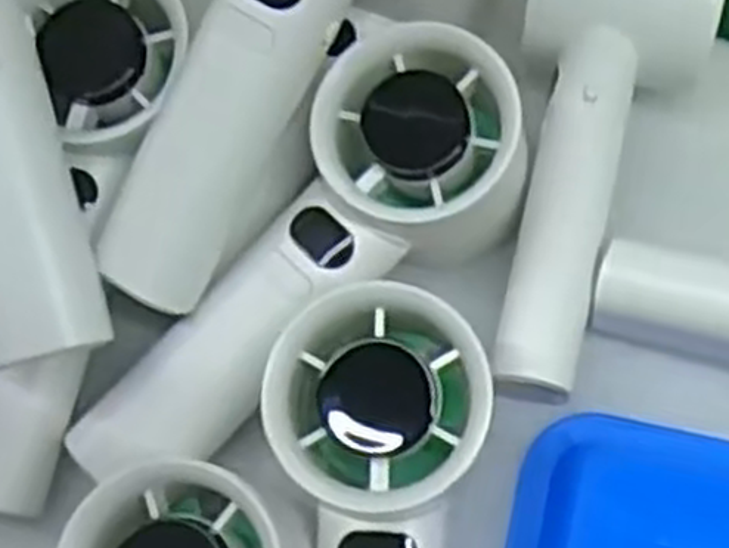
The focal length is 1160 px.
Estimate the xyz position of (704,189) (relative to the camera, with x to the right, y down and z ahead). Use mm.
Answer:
(107, -26, 358)

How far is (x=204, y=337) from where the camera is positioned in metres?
0.332

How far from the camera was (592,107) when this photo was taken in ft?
1.100

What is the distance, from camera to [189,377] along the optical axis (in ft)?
1.085

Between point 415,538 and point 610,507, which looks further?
point 610,507

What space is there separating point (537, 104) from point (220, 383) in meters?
0.125

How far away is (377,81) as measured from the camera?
1.090 feet

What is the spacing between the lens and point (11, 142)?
309mm

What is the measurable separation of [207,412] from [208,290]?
0.113ft

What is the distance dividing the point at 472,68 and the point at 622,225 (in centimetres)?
6.7

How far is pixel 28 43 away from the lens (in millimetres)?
319

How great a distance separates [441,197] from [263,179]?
0.168 feet

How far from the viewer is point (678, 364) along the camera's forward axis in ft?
1.113

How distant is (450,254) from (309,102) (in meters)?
0.061

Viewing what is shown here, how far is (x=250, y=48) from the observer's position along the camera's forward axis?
314 mm

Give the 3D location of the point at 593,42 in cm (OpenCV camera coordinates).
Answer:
(6.8, -6.8, 33.9)

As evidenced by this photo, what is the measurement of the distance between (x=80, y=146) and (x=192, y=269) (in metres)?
0.047

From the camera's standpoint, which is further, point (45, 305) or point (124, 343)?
point (124, 343)

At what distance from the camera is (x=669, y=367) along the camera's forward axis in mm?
340

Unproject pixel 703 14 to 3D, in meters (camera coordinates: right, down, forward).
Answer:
(0.100, -0.077, 0.339)
